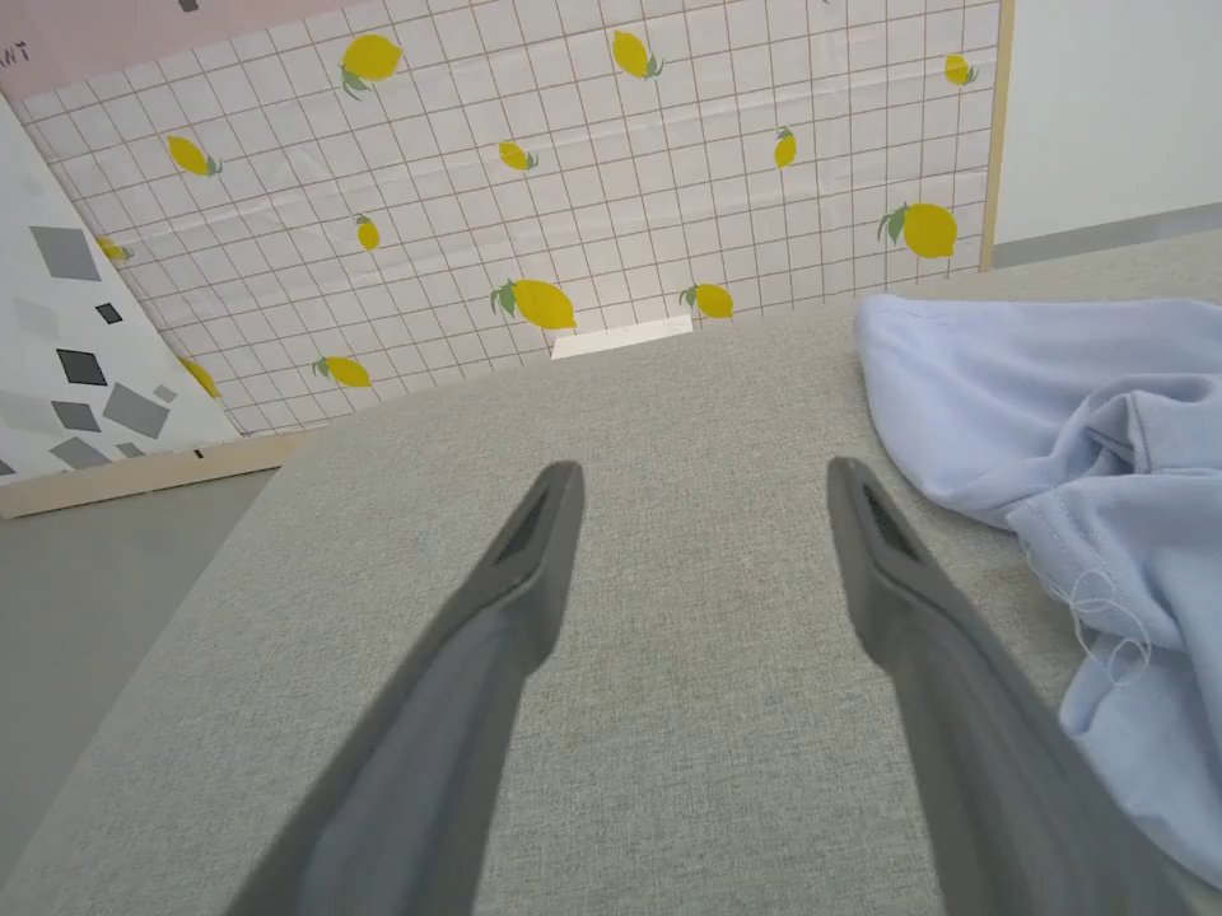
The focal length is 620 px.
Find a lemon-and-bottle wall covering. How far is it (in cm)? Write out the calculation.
Position in the image: (402, 186)
Edges: (84, 216), (983, 216)
Size in pixels = 983 - 84 = 899 px
Physical size ≈ 126.5 cm
Distance from the camera = focal length * physical size / size in pixels = 620 * 126.5 / 899 = 87.2 cm
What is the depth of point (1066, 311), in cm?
31.3
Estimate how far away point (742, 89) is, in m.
0.792
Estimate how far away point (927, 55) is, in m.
0.782
